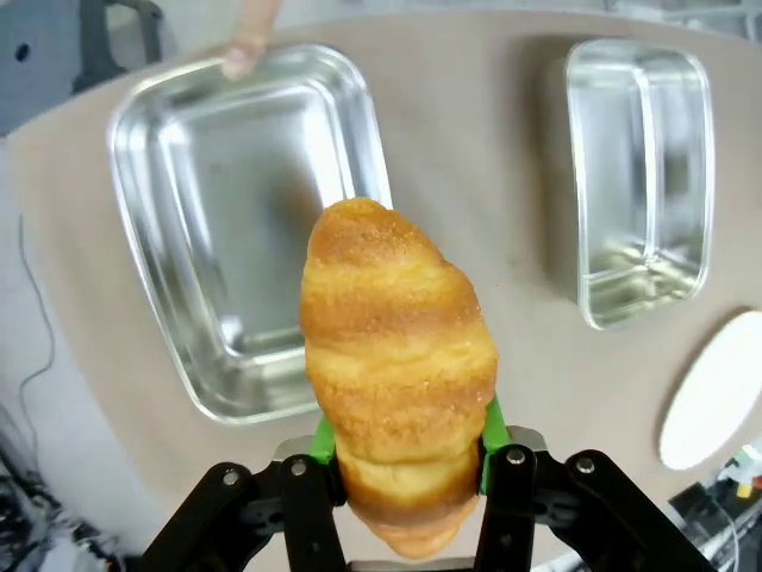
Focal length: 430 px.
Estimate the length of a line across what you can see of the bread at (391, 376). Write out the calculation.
Real size ≈ 5.1 cm
Endpoints: (317, 401), (494, 343)
Size in pixels = √((494 - 317)² + (401 - 343)²) = 186 px
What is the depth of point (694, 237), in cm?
26.4
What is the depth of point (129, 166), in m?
0.185
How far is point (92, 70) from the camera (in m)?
0.567
